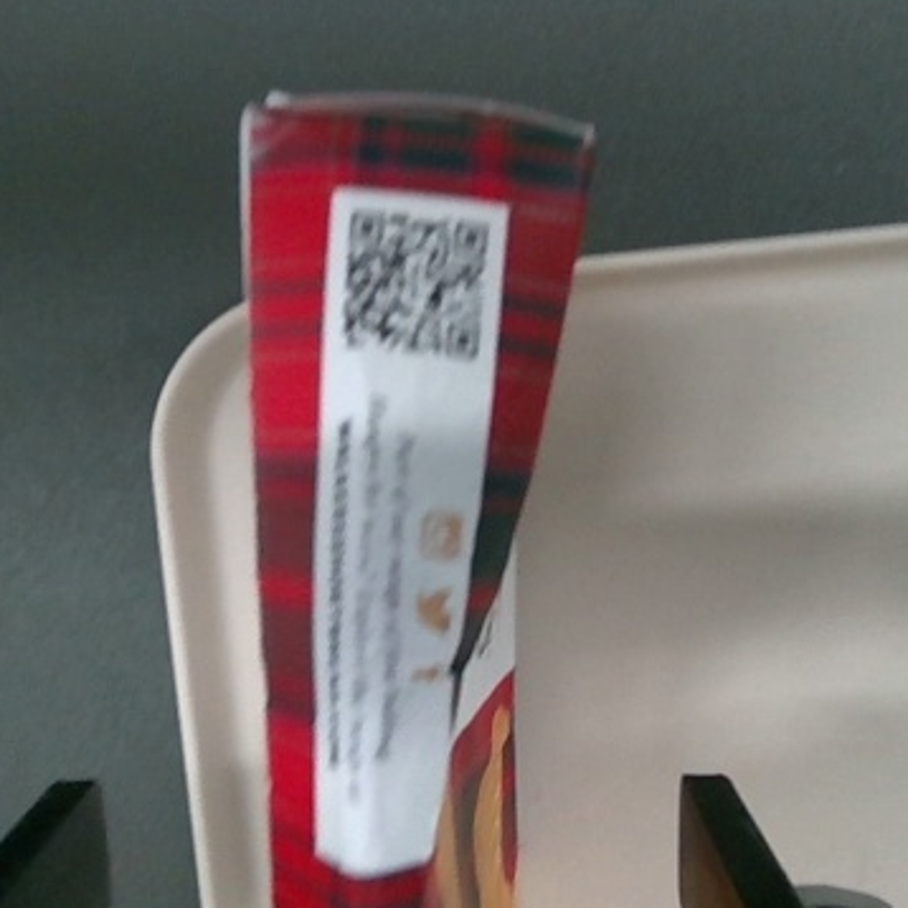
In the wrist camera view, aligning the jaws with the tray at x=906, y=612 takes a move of 117 millimetres right and 8 millimetres up.
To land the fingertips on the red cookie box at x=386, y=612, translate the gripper 4 millimetres right, 46 millimetres up and 49 millimetres back.
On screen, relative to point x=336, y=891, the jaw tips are higher.
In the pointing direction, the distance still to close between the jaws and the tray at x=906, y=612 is 66 millimetres.
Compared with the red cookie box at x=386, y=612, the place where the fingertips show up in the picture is lower.
